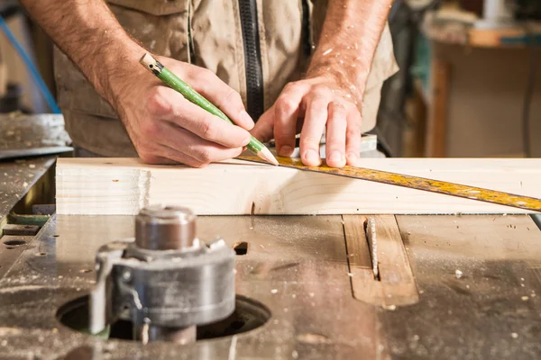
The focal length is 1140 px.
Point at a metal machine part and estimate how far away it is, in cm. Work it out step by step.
Location: (162, 278)
Endpoints: (90, 300), (233, 258)
Span in pixels = √((233 − 90)² + (300 − 258)²) = 149 px
Physical span ≈ 11.1 cm
Depth = focal length × physical span / span in pixels = 1140 × 11.1 / 149 = 84.9 cm
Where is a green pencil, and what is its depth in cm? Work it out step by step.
Location: (200, 102)
Endpoints: (142, 57), (276, 163)
Span in pixels = √((276 − 142)² + (163 − 57)²) = 171 px
Physical span ≈ 16.3 cm
Depth = focal length × physical span / span in pixels = 1140 × 16.3 / 171 = 108.7 cm
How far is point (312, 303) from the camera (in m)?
0.910
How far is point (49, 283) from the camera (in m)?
0.939
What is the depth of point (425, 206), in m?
1.127
